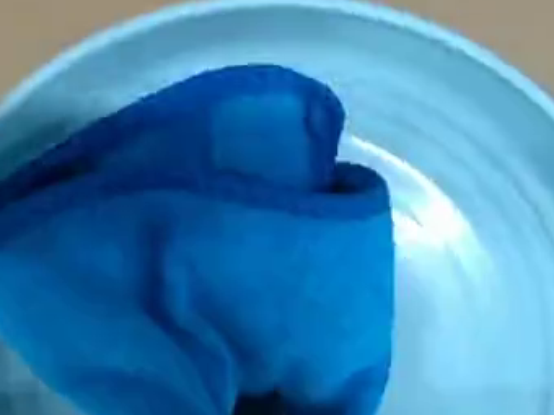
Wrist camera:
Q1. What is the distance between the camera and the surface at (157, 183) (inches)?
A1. 5.5

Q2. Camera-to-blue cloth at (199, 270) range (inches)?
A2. 5.4

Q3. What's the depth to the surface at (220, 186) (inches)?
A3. 5.6

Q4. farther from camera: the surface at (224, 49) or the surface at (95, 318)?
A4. surface at (224, 49)

